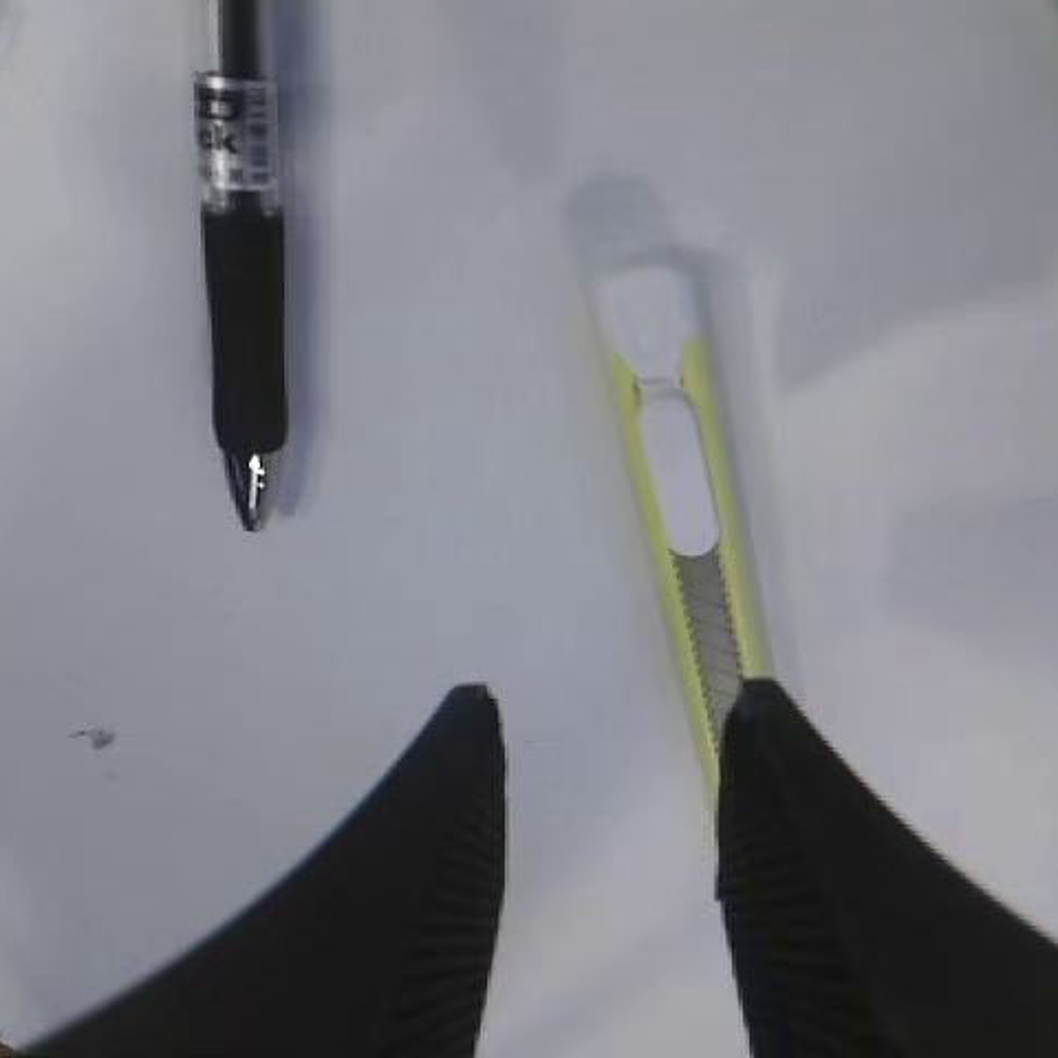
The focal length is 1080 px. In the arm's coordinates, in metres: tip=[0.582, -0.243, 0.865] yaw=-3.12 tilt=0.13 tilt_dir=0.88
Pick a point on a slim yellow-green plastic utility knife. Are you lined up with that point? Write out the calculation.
Slim yellow-green plastic utility knife: at (684, 530)
Going straight down, the gripper lands at: (631, 471)
Offset right in the image ≈ 0.009 m
Offset up in the image ≈ -0.009 m
Image right, in the arm's axes = (cos(yaw), sin(yaw)) = (cos(-3.12), sin(-3.12)) = (-1.000, -0.022)
Image up, in the arm's axes = (-sin(yaw), cos(yaw)) = (0.022, -1.000)
Move = offset right * image right + offset up * image up = 0.009 * (-1.000, -0.022) + (-0.009) * (0.022, -1.000) = (-0.009, 0.009) m
Goal = tip + move = (0.582, -0.243) + (-0.009, 0.009) = (0.573, -0.234) m
Length of the move = sqrt((-0.009)^2 + 0.009^2) = 0.013 m
Lined up (within 0.02 m)? 0.013 < 0.02, so yes
